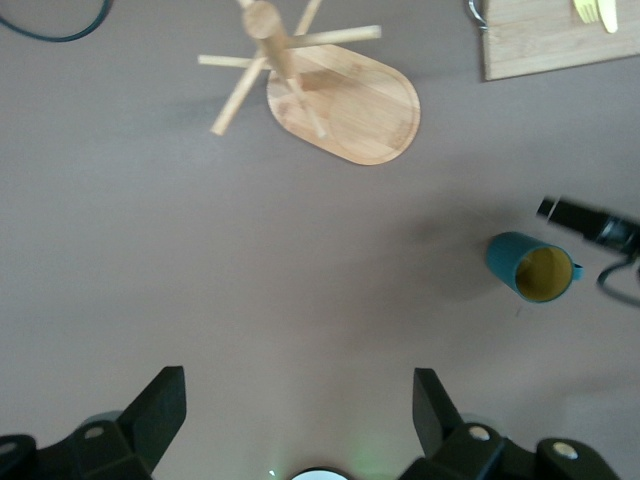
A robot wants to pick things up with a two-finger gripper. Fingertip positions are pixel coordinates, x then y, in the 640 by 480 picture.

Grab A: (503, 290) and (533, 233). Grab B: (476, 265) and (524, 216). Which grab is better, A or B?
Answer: A

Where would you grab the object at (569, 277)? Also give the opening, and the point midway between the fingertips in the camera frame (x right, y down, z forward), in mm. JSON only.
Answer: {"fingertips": [[504, 288], [550, 239]], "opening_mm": 90, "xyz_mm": [285, 27, 539]}

